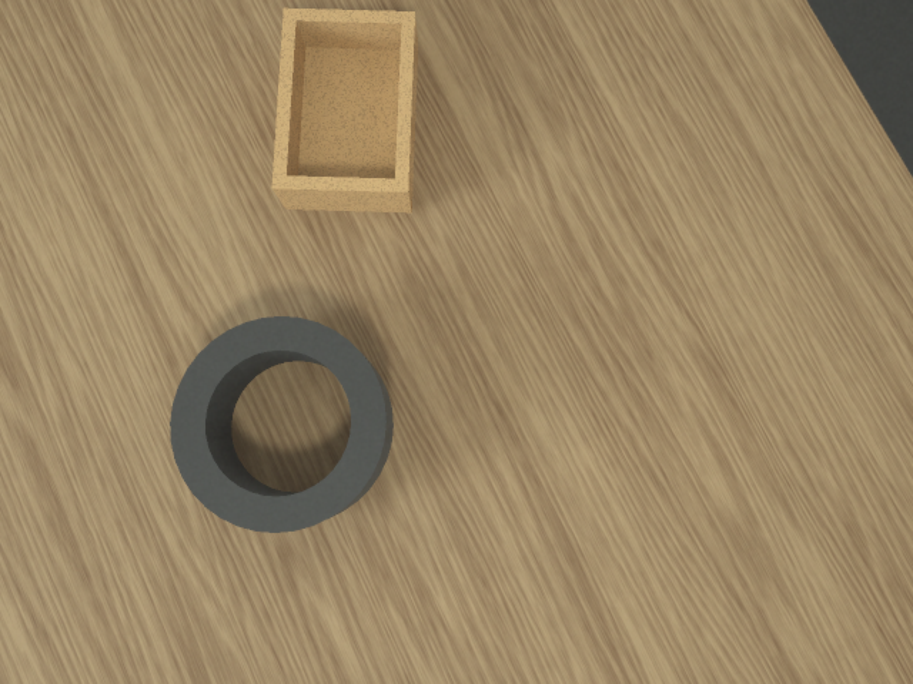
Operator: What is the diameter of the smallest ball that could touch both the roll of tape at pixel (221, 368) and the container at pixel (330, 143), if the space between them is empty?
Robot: 3 inches.
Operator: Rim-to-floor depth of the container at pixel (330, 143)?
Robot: 1 inch.
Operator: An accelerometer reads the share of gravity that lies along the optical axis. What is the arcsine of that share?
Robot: 82°.
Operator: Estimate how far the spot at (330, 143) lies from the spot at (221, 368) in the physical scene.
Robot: 6 inches.
